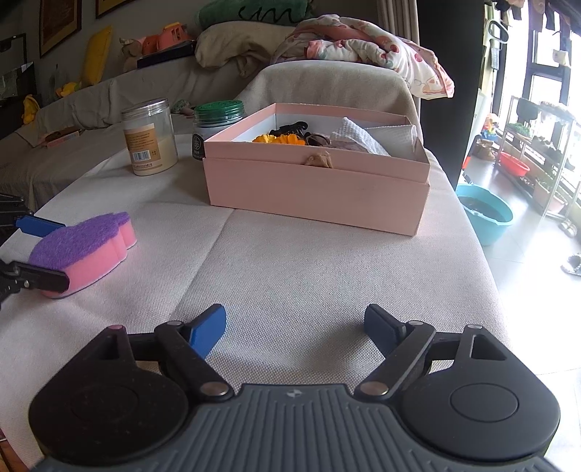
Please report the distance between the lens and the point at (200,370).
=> Roughly 6.3 cm from the viewpoint.
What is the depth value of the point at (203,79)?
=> Estimated at 94.2 cm.
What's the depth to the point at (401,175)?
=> The depth is 19.2 cm.
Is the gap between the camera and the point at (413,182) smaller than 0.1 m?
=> No
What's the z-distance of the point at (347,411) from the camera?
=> Depth: 4.9 cm.
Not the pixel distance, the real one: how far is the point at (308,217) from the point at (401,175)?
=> ~8.9 cm
